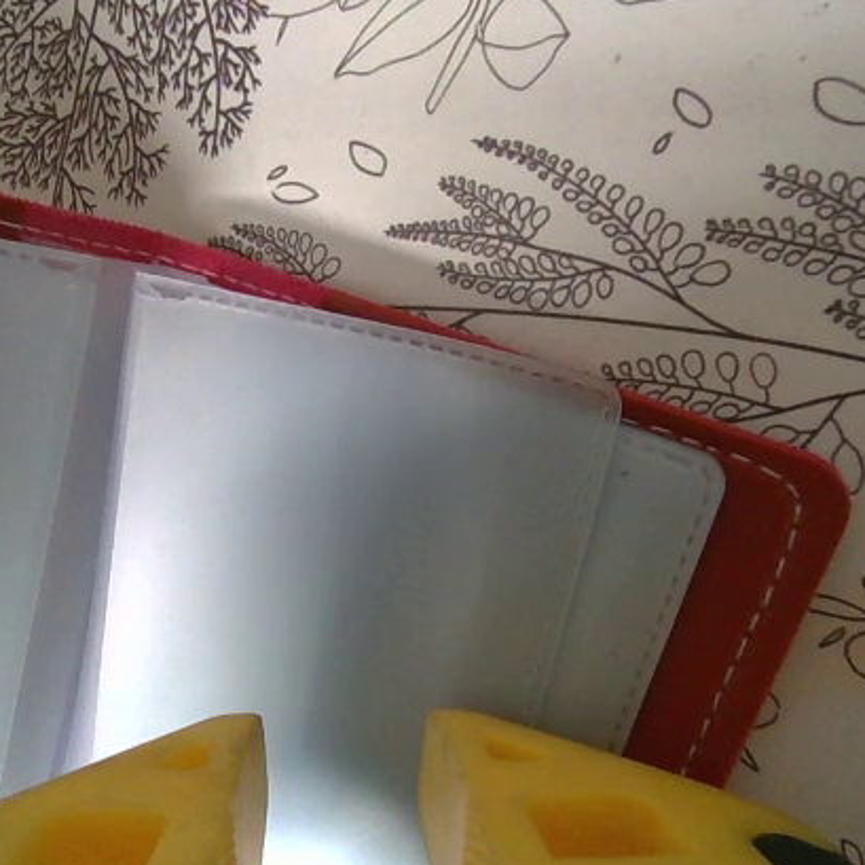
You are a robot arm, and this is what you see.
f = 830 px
Do we move right or left to line up with the red card holder at (779,525)? Answer: right
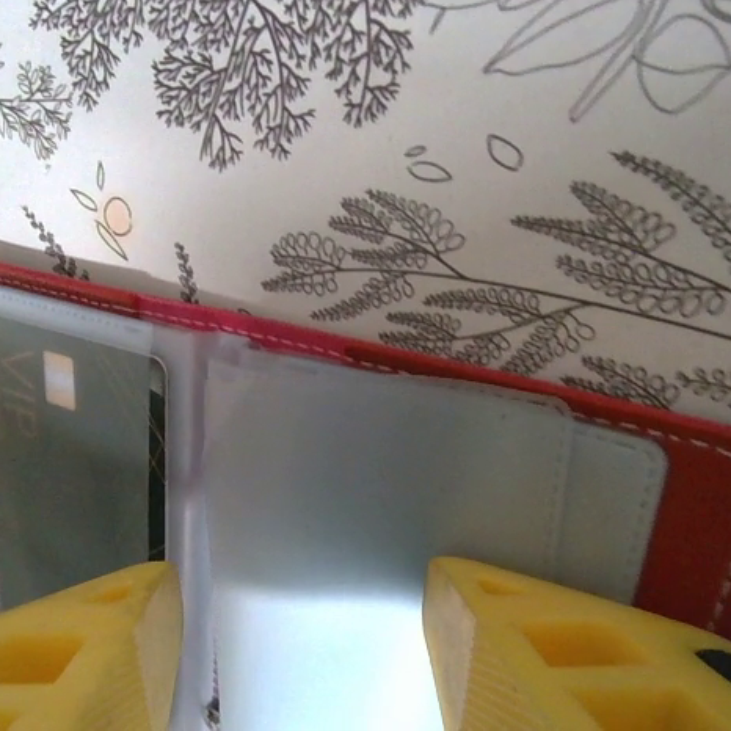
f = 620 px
Do we move right or left to line up with the red card holder at (725,504)? Answer: right
